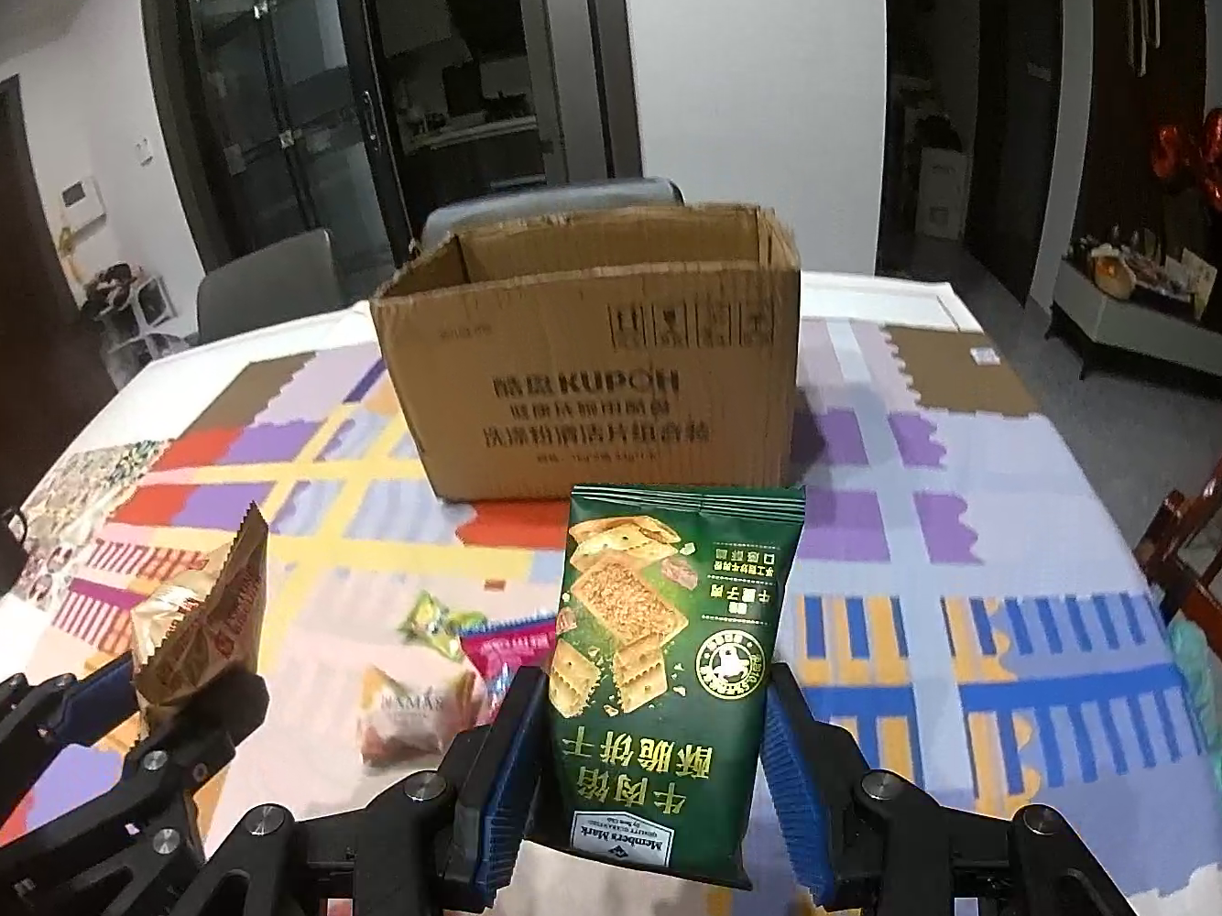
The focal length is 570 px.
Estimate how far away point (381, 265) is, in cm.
155.2
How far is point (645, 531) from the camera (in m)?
0.115
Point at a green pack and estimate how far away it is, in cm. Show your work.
Pixel: (676, 576)
Endpoints: (553, 655), (762, 687)
Span in the image = √((762 − 553)² + (687 − 655)²) = 211 px
Actual span ≈ 4.1 cm
Depth = focal length × actual span / span in the image = 570 × 4.1 / 211 = 11.1 cm
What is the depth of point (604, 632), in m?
0.110
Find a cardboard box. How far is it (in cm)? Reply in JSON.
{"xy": [553, 353], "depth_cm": 28.5}
